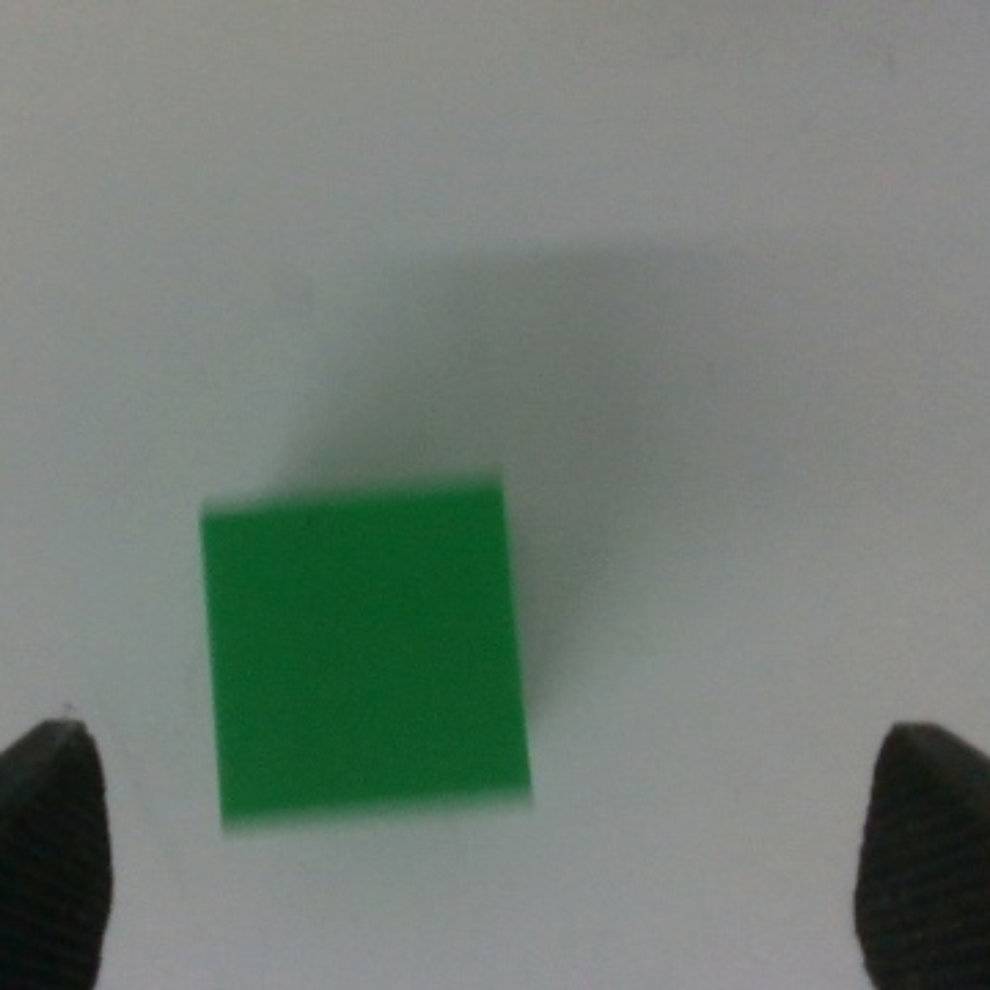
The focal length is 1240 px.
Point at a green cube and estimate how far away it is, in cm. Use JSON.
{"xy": [364, 655], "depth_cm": 19.0}
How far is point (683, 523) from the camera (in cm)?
23.7
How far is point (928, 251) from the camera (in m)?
0.242
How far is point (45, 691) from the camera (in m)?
0.234
